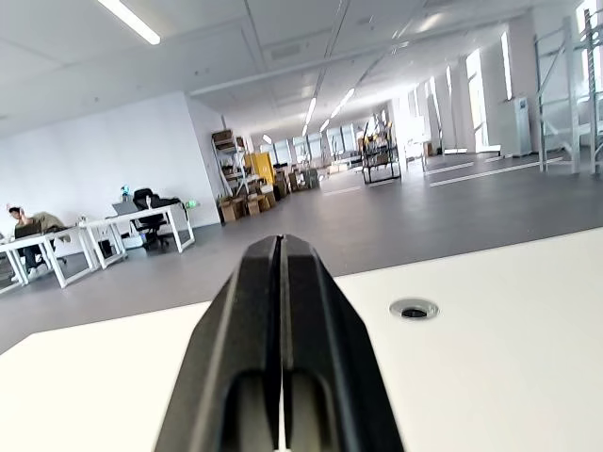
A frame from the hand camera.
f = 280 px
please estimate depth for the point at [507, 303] Somewhere near 375 mm.
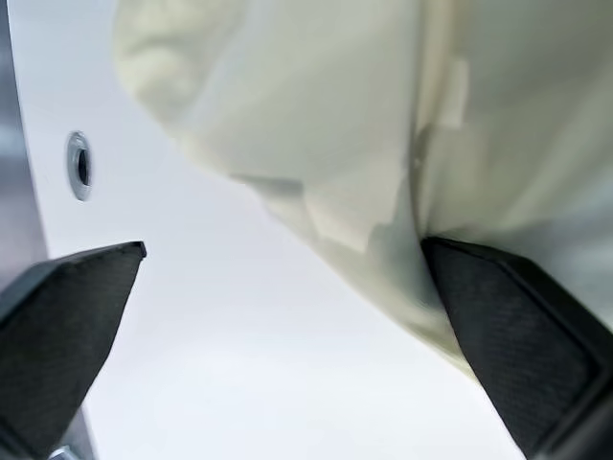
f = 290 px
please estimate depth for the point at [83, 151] Somewhere near 274 mm.
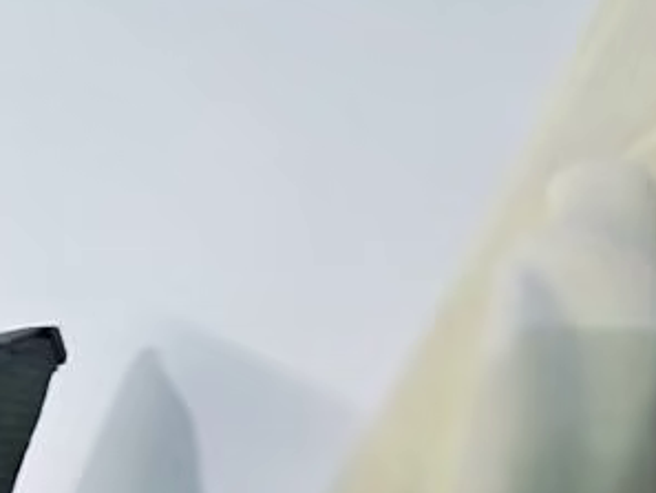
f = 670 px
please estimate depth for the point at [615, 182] Somewhere near 103 mm.
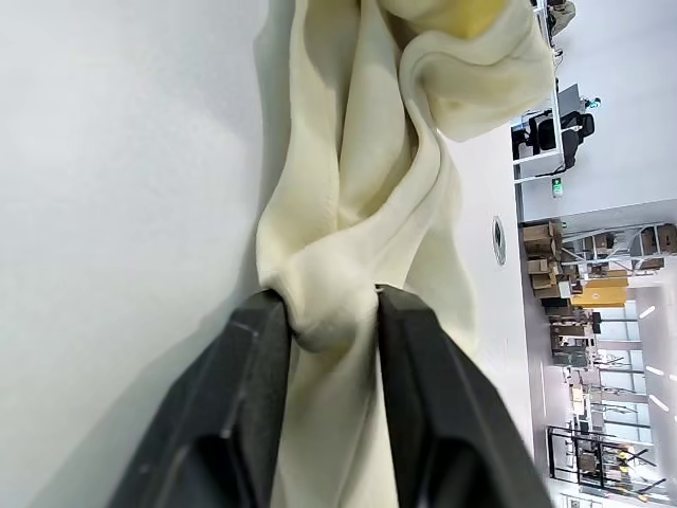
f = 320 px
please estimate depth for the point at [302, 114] Somewhere near 104 mm.
